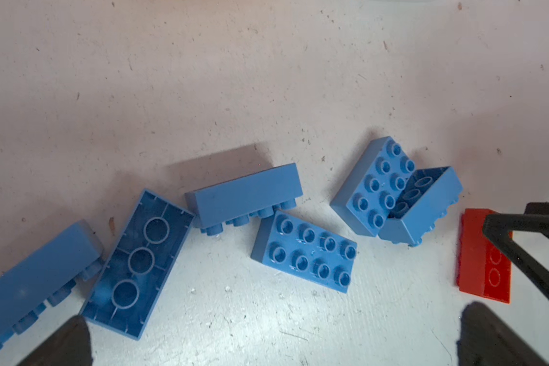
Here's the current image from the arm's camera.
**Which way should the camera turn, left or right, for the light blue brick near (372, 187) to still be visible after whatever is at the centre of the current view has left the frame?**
right

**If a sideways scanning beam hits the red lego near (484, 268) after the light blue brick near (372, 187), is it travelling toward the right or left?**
right

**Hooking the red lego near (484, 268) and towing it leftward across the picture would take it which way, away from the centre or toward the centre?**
toward the centre

